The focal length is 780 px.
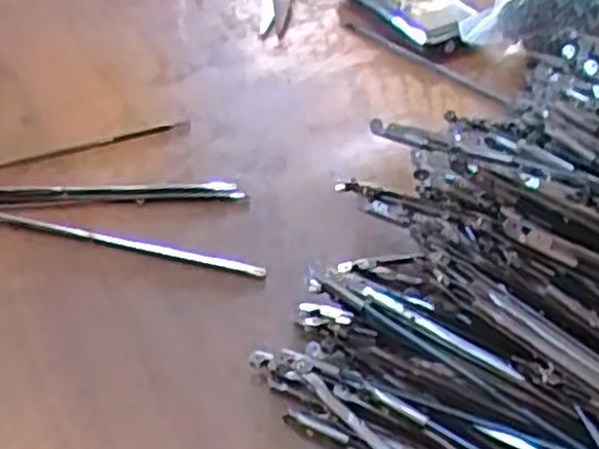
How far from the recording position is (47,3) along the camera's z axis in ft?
1.970

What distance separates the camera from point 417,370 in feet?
0.951

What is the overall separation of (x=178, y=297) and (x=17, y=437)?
0.306ft

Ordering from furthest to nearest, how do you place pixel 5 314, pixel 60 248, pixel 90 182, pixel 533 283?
1. pixel 90 182
2. pixel 60 248
3. pixel 5 314
4. pixel 533 283

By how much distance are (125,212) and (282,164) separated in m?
0.087

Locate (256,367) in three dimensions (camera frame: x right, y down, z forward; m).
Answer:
(-0.018, 0.058, 0.313)

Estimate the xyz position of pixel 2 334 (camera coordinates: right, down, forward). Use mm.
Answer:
(-131, 49, 339)

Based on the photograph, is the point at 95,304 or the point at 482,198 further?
the point at 95,304

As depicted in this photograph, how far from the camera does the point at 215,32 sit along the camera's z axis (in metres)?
0.561

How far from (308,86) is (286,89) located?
0.62 inches

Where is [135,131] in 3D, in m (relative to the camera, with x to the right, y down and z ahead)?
(-0.097, -0.055, 0.460)

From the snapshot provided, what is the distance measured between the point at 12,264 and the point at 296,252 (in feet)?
0.453

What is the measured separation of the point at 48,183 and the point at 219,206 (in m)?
0.099

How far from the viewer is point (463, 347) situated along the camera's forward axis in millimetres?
287

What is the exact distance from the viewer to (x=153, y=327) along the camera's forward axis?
0.343 m

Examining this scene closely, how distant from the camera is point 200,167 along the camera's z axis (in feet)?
1.437

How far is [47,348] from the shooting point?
332mm

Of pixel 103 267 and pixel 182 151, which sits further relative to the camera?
pixel 182 151

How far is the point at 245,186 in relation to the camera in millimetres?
417

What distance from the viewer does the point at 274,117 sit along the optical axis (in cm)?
46.8

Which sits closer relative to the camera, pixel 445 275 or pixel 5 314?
pixel 445 275

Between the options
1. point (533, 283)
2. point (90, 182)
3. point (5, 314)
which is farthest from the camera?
point (90, 182)

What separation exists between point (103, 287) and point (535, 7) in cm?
30.6
